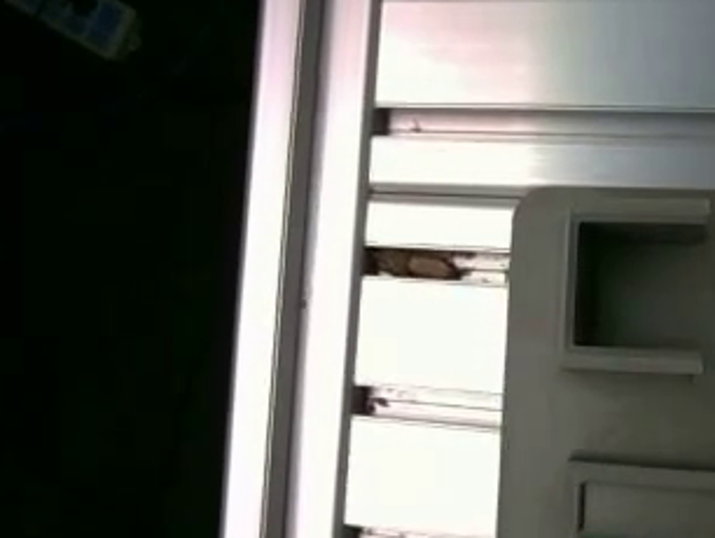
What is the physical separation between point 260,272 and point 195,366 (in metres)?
0.863

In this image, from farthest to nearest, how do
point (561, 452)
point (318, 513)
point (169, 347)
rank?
1. point (169, 347)
2. point (318, 513)
3. point (561, 452)

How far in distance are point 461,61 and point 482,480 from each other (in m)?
0.116

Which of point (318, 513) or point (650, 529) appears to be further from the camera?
point (318, 513)

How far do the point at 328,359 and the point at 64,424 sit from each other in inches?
38.17

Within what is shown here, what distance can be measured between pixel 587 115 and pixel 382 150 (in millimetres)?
57

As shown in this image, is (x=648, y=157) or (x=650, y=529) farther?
(x=648, y=157)

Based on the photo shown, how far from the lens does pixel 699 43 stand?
24.3 centimetres

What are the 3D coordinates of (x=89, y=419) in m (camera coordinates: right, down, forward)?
(-0.328, 0.186, 1.140)

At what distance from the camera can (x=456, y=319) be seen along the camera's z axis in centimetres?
25.4

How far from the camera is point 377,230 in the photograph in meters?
0.263

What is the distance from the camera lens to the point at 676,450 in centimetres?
23.0

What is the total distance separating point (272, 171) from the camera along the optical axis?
10.63 inches

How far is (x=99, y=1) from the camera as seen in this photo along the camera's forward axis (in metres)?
1.189

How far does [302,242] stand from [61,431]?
3.185ft

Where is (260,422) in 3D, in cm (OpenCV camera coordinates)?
(-2.8, 4.4, 26.4)

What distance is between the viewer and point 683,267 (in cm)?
23.3

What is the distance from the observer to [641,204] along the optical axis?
8.04 inches

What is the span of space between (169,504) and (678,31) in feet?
3.204

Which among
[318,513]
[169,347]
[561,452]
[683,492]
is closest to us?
[683,492]

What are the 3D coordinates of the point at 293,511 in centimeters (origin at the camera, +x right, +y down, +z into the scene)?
(-1.8, 6.9, 26.2)

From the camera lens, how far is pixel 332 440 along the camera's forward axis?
261 millimetres

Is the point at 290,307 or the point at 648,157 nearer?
the point at 648,157
